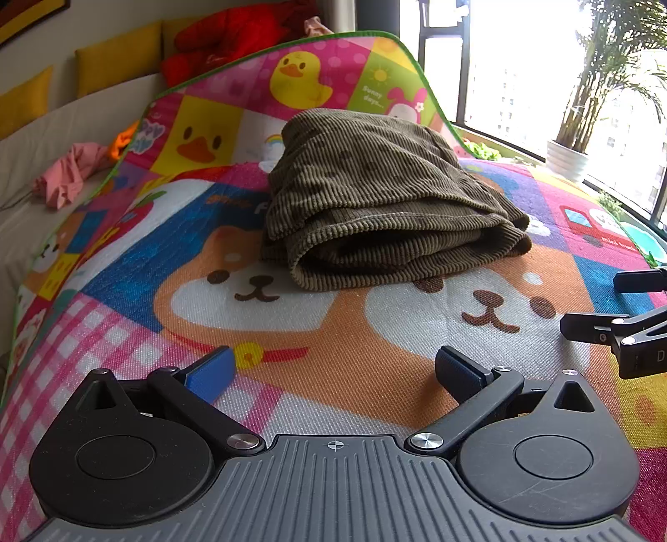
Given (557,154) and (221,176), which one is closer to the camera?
(221,176)

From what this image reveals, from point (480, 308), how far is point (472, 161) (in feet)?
0.978

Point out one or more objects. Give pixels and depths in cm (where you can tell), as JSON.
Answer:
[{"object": "pale sofa", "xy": [63, 125]}, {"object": "olive-brown ribbed corduroy garment", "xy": [375, 200], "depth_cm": 19.7}, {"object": "crumpled pink cloth", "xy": [71, 171]}, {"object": "bright cartoon-printed woven play mat", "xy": [354, 375], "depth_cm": 14.7}]

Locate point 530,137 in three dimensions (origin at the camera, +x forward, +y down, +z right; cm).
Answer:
(190.1, -107.9, 153.1)

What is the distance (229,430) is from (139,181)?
68.7 centimetres

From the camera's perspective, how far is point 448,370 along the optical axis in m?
0.120

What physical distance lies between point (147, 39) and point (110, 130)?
409 mm

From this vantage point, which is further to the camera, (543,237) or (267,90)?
(267,90)

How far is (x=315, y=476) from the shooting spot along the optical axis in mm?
50

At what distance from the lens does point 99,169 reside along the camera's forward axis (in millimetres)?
650

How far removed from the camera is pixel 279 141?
54.2cm

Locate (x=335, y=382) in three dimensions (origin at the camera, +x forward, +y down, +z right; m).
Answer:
(0.144, 0.051, 0.000)

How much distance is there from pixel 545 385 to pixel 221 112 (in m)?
0.672

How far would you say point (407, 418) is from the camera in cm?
12.7

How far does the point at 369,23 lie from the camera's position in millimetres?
822

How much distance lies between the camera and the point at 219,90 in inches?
21.15

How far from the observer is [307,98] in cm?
51.1

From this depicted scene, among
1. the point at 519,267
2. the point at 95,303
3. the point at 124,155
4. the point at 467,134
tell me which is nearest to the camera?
the point at 95,303
